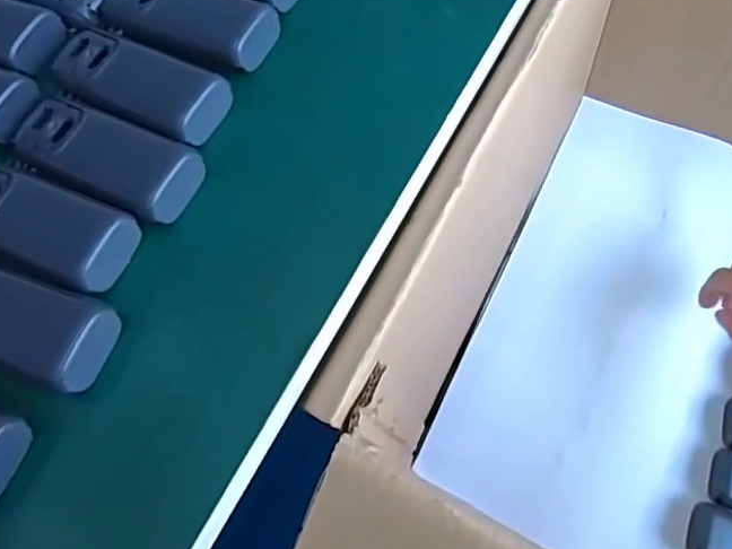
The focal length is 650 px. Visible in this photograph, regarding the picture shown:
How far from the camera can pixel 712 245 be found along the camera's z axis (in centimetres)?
56.5

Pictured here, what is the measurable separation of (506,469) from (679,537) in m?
0.14

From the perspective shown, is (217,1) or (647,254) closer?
(217,1)

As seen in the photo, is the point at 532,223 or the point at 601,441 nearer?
the point at 601,441

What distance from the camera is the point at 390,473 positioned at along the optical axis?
28.5 centimetres

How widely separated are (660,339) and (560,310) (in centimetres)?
8.5

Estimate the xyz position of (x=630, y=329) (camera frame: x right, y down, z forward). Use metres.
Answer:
(0.228, 0.046, 0.553)

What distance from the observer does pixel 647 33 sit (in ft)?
1.66

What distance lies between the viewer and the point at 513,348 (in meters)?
0.56

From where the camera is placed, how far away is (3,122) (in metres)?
0.35

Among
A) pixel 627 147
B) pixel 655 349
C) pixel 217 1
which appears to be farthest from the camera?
pixel 627 147

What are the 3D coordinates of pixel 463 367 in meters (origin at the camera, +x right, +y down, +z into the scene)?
(0.086, 0.079, 0.570)

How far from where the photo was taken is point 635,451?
52.6 cm

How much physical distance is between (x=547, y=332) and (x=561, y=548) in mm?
164

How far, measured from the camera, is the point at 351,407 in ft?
0.98

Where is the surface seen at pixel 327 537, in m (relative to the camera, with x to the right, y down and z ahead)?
(-0.016, 0.113, 0.299)

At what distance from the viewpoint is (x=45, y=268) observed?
316mm

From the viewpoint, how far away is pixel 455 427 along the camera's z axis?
553mm

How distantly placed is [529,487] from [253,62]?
0.39 meters

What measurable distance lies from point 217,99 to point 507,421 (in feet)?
1.16

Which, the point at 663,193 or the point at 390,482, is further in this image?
the point at 663,193

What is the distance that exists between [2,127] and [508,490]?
433 mm

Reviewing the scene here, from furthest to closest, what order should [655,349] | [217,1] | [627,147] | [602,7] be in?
[627,147], [655,349], [602,7], [217,1]
